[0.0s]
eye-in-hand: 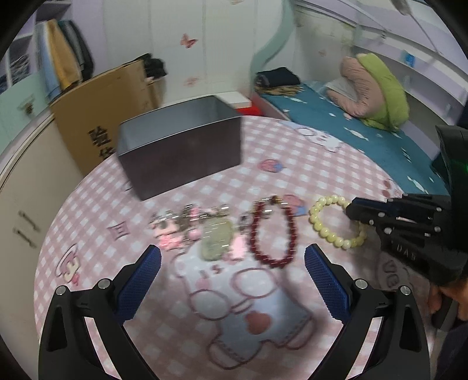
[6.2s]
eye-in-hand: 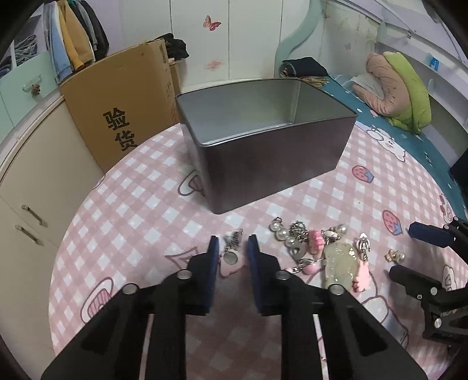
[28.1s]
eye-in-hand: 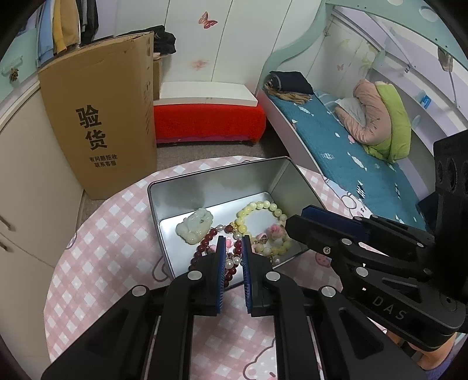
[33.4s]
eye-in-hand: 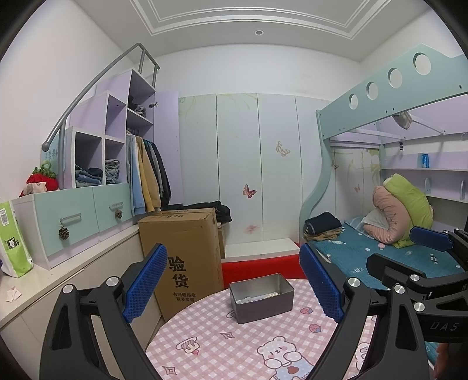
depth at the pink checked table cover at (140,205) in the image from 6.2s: 15 centimeters.
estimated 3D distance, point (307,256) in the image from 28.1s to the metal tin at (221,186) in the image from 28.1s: 13 centimeters.
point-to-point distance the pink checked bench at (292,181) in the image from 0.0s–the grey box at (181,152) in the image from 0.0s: 13 centimeters.
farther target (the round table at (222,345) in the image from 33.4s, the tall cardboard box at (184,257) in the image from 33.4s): The tall cardboard box.
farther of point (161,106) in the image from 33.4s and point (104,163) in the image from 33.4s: Point (161,106) in the image from 33.4s.
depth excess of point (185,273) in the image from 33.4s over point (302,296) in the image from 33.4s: 58 centimeters.
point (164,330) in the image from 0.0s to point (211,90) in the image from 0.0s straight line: 158 centimeters.
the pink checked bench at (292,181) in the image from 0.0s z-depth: 21 centimeters.
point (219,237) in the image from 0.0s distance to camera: 16 centimeters.
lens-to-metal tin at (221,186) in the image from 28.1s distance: 18 centimeters.
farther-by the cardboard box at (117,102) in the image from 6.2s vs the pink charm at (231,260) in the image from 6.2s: 42 centimeters.
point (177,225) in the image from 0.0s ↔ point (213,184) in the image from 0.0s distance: 7 centimeters.
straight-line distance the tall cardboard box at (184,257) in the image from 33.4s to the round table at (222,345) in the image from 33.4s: 76 centimeters.
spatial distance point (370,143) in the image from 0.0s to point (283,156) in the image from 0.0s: 98 centimeters.
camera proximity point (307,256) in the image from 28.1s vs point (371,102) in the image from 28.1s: Point (307,256) in the image from 28.1s.
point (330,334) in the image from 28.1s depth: 4 centimeters.
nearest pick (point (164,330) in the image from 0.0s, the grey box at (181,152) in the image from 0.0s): Point (164,330) in the image from 0.0s.
